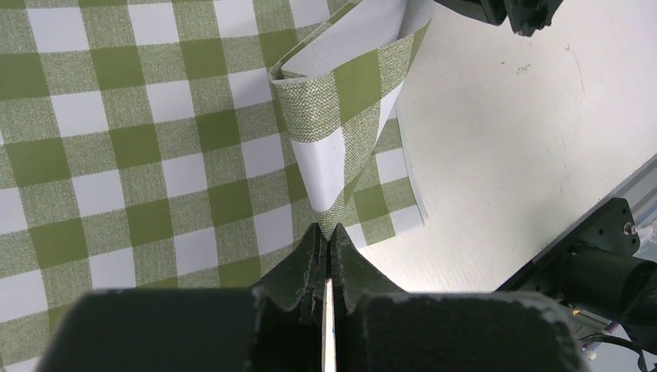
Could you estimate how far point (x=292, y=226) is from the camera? Point (x=292, y=226) sits about 9.3 inches away.
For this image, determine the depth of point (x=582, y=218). Close to 13.3 inches.
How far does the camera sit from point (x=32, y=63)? That's 7.0 inches.
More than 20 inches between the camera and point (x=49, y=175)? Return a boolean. False
